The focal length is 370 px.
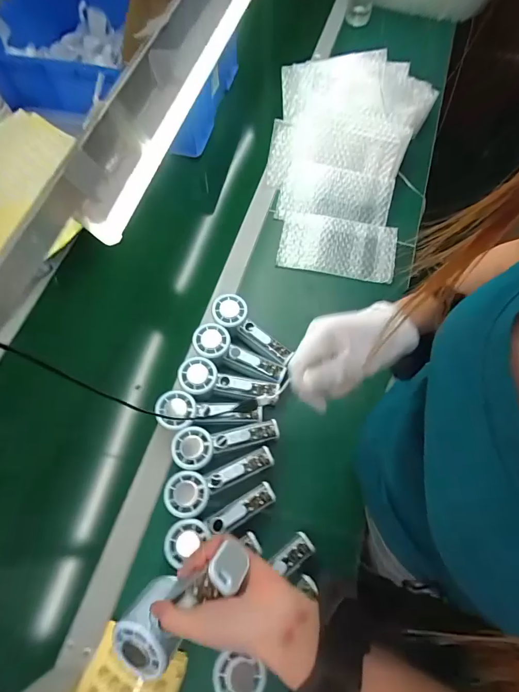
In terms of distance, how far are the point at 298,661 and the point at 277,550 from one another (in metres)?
0.30

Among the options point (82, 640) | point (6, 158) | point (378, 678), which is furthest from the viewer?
point (6, 158)

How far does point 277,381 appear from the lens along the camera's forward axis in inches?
22.68

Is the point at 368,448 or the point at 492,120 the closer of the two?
the point at 368,448

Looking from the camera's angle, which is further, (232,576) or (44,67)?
(44,67)

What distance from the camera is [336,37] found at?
3.143 ft

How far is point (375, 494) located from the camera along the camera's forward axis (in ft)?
1.89

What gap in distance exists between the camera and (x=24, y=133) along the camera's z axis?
66.5cm

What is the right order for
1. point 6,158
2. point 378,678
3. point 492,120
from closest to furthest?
point 378,678 < point 6,158 < point 492,120

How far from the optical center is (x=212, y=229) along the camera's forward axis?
1450mm

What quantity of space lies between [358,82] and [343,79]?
3.0cm

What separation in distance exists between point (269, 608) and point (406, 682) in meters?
0.11

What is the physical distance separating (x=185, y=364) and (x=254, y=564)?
310mm

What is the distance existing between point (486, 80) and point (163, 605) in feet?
5.01

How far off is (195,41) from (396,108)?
1.754 feet

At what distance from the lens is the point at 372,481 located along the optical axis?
0.58 m

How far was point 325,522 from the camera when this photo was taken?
1.854ft

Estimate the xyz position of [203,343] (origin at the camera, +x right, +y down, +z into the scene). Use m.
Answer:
(-0.087, -0.004, 0.571)

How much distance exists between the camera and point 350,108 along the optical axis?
71.8cm

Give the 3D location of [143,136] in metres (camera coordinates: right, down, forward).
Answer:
(-0.094, -0.169, 0.299)

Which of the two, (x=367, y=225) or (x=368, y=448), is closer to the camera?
(x=368, y=448)

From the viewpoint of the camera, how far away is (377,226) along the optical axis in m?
0.72

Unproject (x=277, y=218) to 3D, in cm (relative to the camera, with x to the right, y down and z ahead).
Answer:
(3.7, -25.7, 74.3)
